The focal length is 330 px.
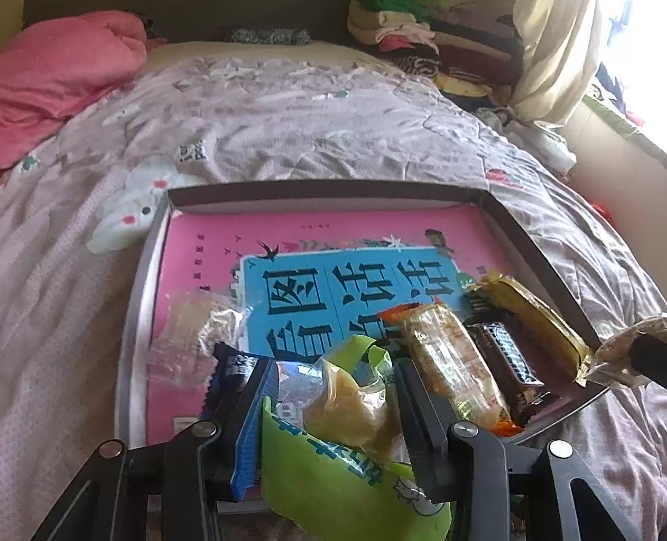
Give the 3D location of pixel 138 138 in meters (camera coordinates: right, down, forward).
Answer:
(-0.254, -0.174, 0.345)

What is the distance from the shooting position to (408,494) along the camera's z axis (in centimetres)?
8.0

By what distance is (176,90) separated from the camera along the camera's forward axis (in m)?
0.514

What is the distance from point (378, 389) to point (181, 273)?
16.0 centimetres

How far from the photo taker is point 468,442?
68 millimetres

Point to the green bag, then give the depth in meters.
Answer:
[345,481], 0.080 meters

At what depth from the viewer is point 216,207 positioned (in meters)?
0.250

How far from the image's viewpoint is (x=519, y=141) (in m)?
1.181

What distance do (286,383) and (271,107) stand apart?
48.6cm

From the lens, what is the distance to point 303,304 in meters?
0.207

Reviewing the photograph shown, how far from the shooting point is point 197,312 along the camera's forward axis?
15.3 cm

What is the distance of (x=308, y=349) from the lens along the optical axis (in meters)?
0.185

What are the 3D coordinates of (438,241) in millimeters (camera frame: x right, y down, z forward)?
(91, -26, 273)

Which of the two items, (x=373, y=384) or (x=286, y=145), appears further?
(x=286, y=145)

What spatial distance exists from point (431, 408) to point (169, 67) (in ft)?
2.990

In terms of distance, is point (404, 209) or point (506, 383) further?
point (404, 209)

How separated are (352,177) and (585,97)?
1.773 m
